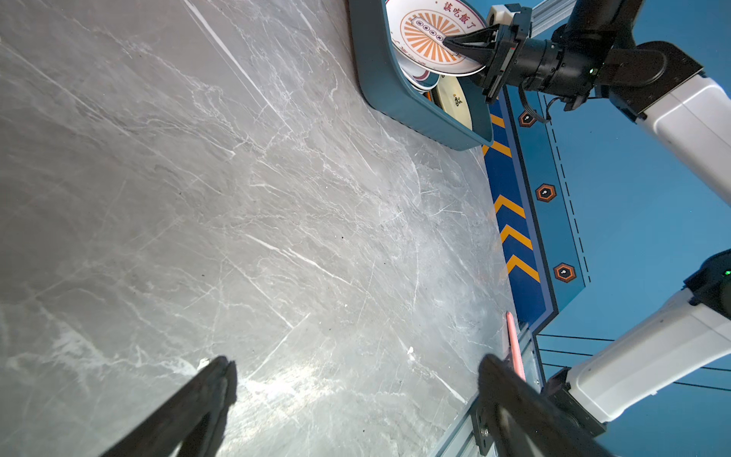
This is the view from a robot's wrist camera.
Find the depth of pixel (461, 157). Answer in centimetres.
Pixel (461, 157) appears at a camera distance of 58.5 cm.
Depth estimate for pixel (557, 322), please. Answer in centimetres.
The estimated depth of pixel (557, 322) from the camera is 66.8 cm.
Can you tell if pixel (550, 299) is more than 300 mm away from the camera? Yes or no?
Yes
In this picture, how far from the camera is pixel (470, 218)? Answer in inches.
Measured from the camera, pixel (470, 218) is 22.0 in away.
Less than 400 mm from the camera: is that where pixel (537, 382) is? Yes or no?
No
